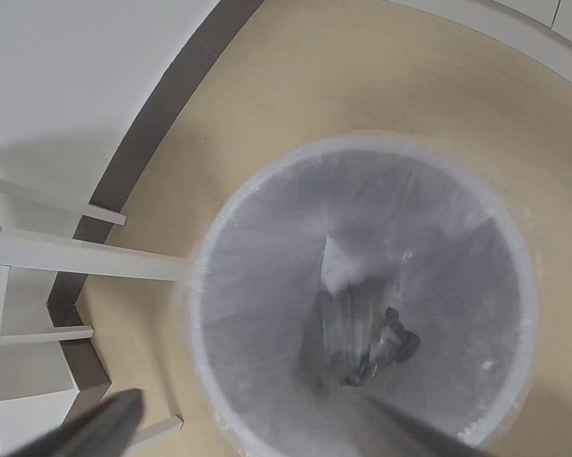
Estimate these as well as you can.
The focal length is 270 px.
Query: In this picture, how far from the camera is the spot at pixel [58, 287]?
Result: approx. 57.4 cm
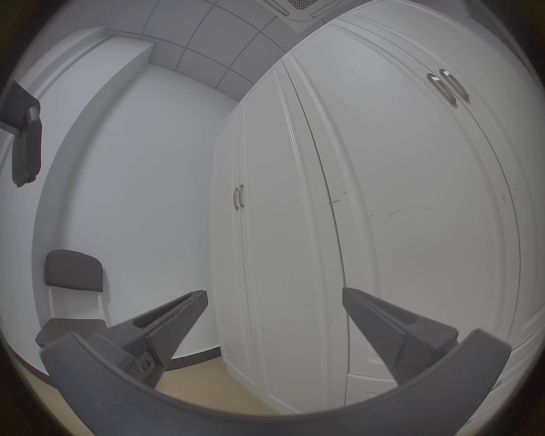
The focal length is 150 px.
Query: In this picture, how far from the camera is the spot at pixel [280, 313]?
Result: approx. 41.5 cm
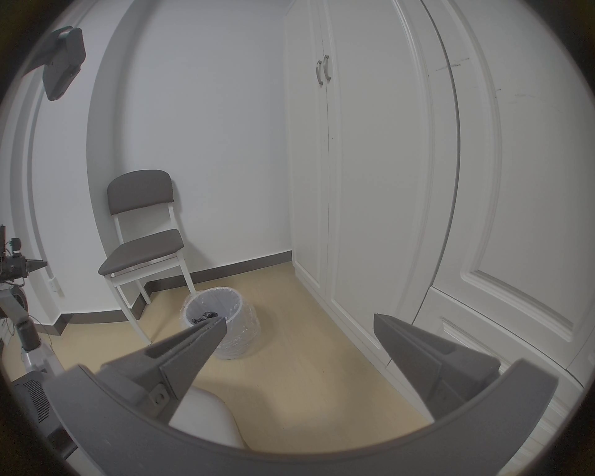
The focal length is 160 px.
Query: In this picture, how far from the camera is the spot at pixel [160, 153]?
Result: approx. 68.4 cm
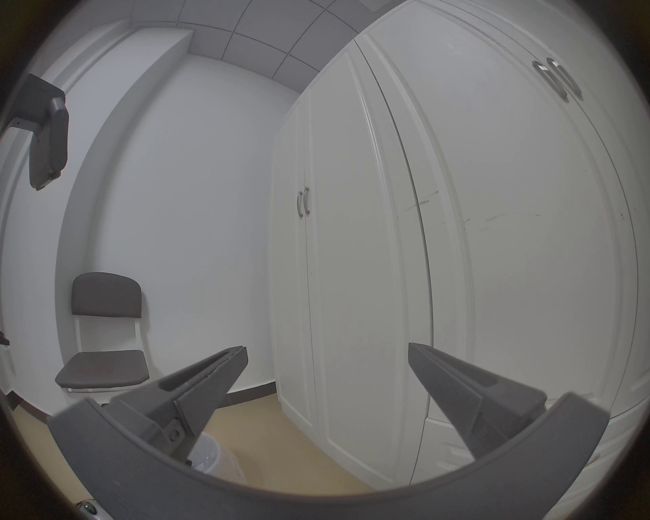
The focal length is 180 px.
Query: In this picture, how far from the camera is the spot at pixel [383, 181]?
Result: approx. 36.8 cm
